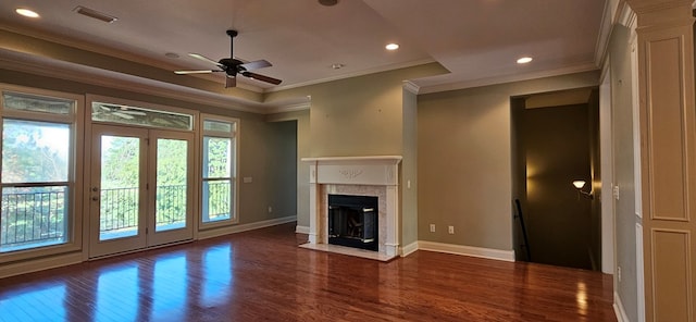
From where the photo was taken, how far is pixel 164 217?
5953 millimetres

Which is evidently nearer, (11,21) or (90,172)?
(11,21)

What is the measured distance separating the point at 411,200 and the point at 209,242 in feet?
11.9

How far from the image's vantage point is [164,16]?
356 cm

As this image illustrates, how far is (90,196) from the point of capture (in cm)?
500

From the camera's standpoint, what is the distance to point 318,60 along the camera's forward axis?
4.94 metres

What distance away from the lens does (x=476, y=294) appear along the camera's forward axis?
11.9 ft

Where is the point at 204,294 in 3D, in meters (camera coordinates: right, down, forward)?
(-1.49, 1.39, 3.63)

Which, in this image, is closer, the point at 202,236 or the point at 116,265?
the point at 116,265

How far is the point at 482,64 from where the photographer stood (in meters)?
4.44

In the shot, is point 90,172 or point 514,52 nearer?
point 514,52

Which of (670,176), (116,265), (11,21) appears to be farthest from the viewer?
(116,265)

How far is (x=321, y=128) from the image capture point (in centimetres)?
595

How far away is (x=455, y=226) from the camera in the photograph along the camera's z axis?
17.5 ft

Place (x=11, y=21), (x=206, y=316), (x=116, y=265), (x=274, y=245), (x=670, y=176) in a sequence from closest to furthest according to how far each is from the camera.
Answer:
(x=670, y=176) → (x=206, y=316) → (x=11, y=21) → (x=116, y=265) → (x=274, y=245)

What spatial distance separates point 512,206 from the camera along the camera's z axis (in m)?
5.04

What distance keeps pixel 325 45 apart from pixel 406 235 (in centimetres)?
299

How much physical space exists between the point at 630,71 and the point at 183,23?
4.05 m

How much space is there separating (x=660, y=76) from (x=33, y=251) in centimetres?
662

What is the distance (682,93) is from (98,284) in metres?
5.46

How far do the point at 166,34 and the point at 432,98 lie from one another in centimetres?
380

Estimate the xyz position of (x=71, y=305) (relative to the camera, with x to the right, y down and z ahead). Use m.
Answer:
(-2.66, 1.39, 3.35)

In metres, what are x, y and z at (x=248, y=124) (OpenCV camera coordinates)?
(-2.10, -0.77, 7.34)
